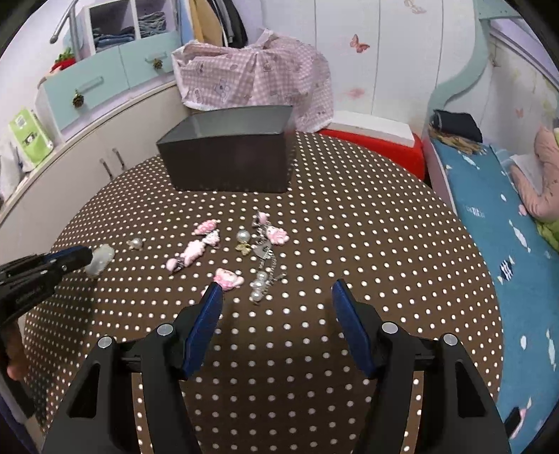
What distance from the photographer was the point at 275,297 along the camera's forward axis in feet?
0.501

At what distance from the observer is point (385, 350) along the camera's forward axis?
0.208 feet

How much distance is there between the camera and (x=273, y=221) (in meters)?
0.203

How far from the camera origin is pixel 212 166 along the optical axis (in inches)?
8.55

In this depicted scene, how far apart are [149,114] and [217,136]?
86.2 centimetres

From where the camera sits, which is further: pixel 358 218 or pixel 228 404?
pixel 358 218

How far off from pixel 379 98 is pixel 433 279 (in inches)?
57.44

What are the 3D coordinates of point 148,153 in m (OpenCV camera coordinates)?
(-0.585, -0.333, 0.818)

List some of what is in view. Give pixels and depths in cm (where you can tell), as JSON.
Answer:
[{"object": "pendant", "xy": [99, 259], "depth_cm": 17.5}, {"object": "pearl chain", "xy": [260, 253]}, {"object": "bed", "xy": [499, 224]}, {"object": "red stool", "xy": [378, 143], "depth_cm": 107.5}]

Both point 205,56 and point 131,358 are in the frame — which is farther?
point 205,56

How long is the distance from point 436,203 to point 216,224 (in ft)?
0.799

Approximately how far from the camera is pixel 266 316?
14.3 cm

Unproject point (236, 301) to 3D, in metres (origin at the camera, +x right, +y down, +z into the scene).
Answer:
(-0.031, 0.055, 0.152)

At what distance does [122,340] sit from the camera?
0.414 feet

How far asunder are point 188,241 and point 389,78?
1.499 meters

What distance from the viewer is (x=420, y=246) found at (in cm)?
17.1

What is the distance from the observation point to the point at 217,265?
6.87 inches

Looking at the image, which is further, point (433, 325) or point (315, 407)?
point (433, 325)
